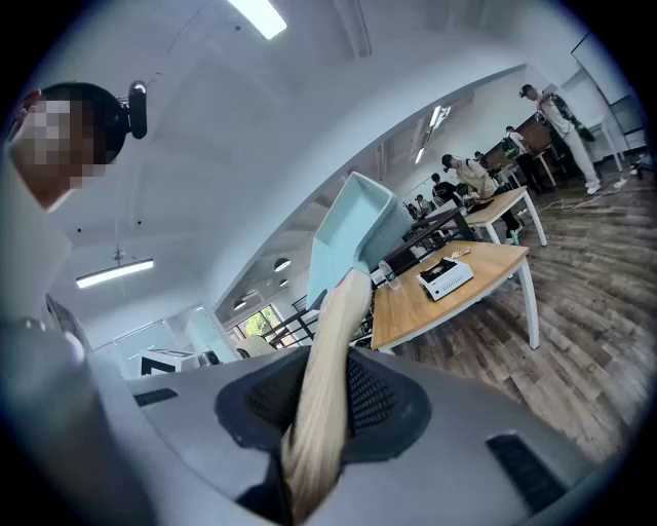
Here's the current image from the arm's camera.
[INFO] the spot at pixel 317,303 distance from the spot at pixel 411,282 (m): 1.25
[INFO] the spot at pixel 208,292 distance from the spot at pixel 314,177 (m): 3.17
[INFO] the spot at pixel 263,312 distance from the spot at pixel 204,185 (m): 5.39
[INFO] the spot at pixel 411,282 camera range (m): 1.21
